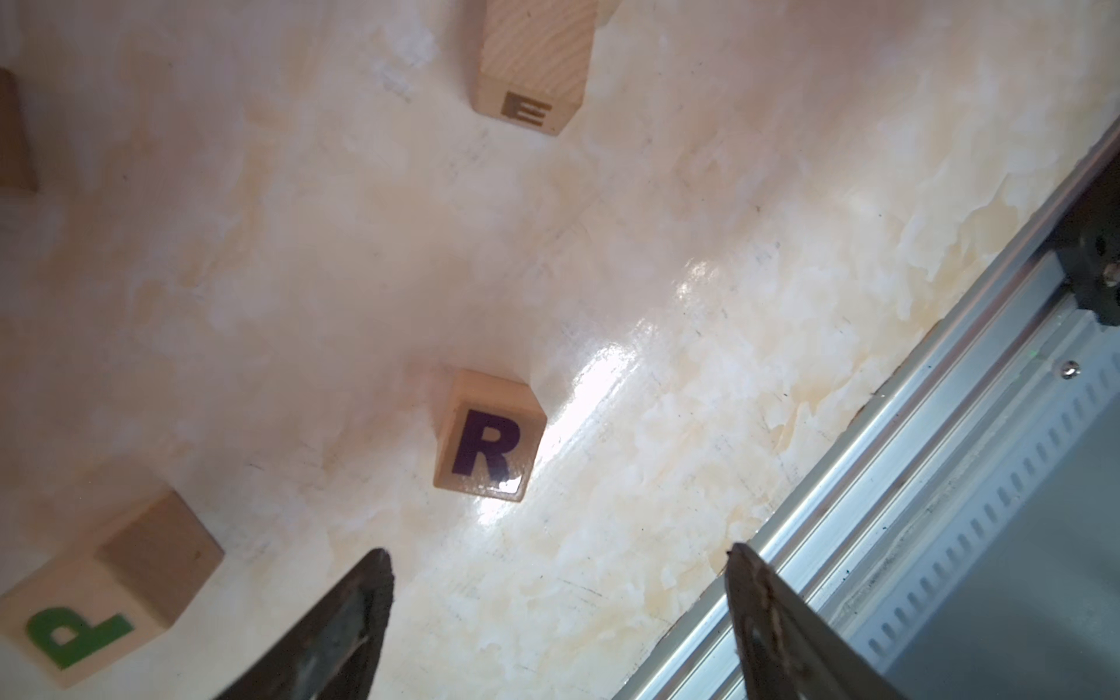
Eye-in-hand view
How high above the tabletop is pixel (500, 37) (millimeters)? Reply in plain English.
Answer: Relative to the tabletop, the height of pixel (500, 37) is 30 mm.
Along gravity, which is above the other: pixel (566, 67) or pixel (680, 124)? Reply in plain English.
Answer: The one that's higher is pixel (566, 67).
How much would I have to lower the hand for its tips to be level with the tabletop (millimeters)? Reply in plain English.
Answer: To bring its tips level with the tabletop, the hand must descend 62 mm.
